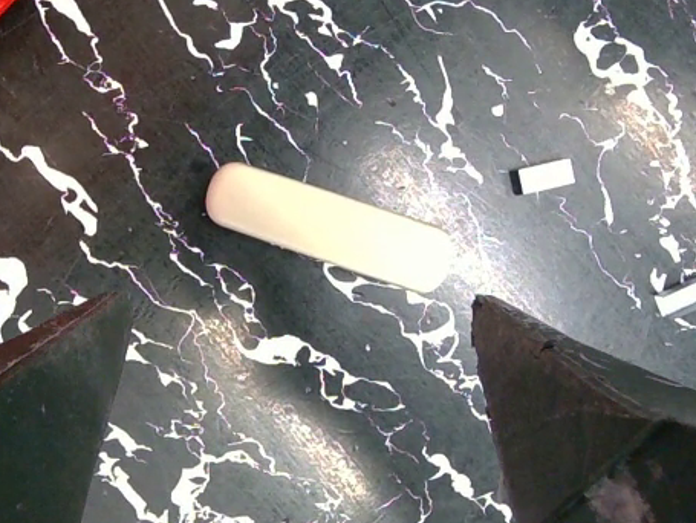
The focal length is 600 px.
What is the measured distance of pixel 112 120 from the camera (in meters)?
0.273

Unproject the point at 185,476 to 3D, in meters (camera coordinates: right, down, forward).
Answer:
(-0.079, 0.105, 0.291)

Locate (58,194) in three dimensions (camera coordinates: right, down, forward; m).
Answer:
(-0.138, -0.032, 0.273)

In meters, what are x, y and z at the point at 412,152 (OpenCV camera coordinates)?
(0.031, -0.053, 0.290)

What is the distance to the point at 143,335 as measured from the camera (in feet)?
0.928

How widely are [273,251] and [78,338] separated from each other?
0.567 feet

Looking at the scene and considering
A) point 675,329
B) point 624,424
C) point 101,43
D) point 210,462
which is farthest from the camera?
point 675,329

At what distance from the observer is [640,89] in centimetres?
30.0

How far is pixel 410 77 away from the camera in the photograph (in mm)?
287

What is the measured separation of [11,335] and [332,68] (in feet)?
0.659

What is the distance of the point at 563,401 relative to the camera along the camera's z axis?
0.102 meters

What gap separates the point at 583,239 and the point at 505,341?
194 millimetres

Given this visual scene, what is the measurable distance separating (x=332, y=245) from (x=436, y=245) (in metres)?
0.041

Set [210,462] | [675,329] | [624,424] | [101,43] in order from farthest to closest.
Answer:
1. [675,329]
2. [210,462]
3. [101,43]
4. [624,424]

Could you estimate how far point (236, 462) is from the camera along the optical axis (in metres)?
0.293

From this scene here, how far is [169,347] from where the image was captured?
0.285 metres

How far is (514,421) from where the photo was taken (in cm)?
12.4

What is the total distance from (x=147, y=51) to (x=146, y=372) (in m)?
0.154

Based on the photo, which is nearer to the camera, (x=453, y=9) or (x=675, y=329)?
(x=453, y=9)

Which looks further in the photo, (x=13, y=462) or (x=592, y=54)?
(x=592, y=54)

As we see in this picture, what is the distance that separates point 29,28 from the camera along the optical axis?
26.5 centimetres

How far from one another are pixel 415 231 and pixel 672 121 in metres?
0.160

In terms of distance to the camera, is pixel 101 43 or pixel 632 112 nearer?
pixel 101 43
